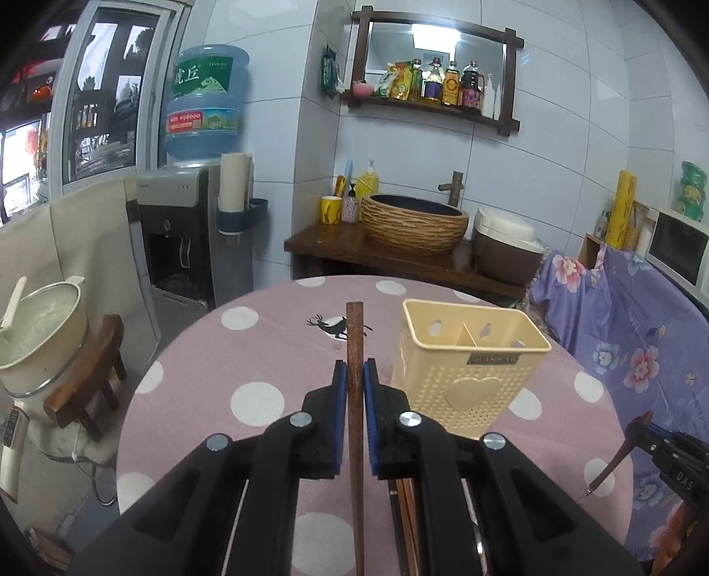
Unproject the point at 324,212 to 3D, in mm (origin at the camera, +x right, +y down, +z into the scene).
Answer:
(-128, -353, 1074)

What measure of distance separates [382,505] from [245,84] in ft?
3.584

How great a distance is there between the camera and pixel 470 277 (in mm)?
767

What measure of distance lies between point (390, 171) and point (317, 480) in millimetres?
1174

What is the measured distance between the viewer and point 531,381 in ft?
1.244

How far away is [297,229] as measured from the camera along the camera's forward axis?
0.948m

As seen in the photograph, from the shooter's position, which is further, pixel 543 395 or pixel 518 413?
pixel 543 395

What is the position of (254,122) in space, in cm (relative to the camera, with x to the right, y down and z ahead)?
(-35.0, -60.6, 74.6)

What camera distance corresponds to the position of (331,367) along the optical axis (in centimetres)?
38.3

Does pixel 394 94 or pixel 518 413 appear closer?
pixel 518 413

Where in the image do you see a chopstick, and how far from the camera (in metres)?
[355,337], 0.121 metres

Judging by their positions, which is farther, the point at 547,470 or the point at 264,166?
the point at 264,166

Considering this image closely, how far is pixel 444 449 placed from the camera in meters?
0.060

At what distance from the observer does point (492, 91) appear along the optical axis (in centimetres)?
76.2

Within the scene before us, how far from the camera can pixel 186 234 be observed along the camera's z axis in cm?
67.7

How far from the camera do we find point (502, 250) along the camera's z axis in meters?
0.686

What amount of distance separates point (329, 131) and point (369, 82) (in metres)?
0.325

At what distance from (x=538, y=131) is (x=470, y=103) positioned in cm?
38.0
